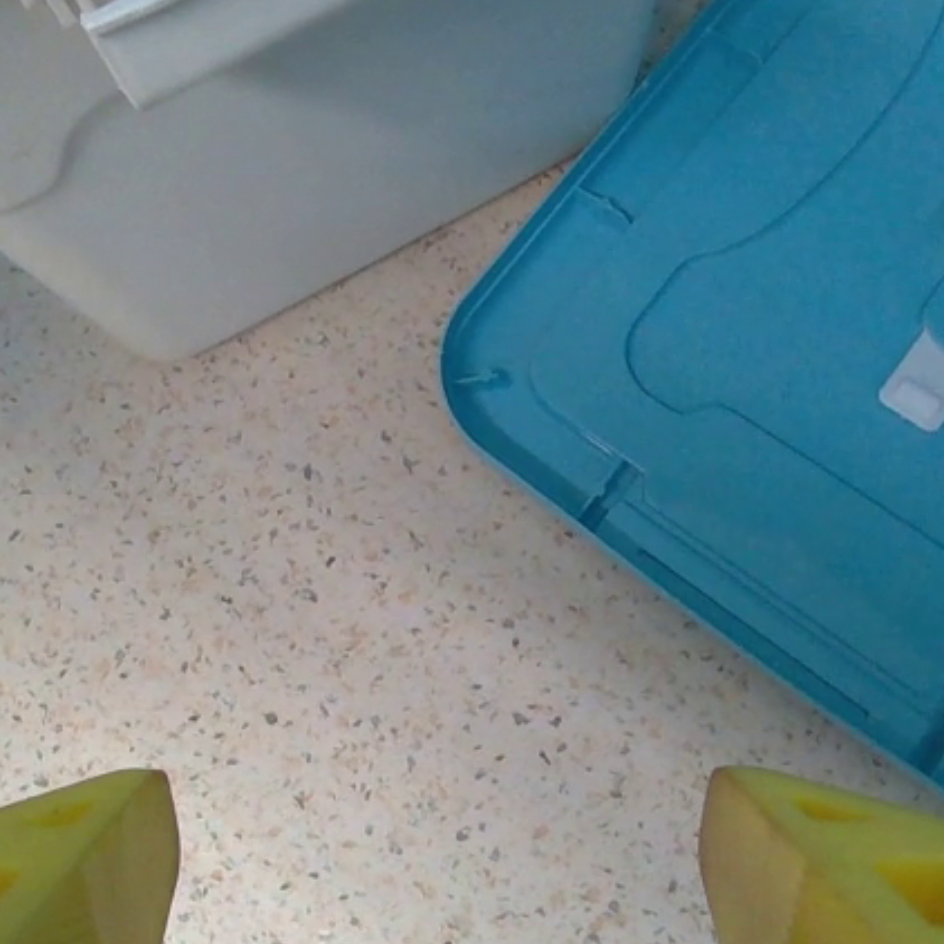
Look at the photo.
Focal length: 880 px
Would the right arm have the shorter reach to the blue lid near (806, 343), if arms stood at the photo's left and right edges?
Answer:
Yes.
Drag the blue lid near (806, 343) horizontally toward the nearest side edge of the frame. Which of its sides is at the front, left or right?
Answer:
Right.
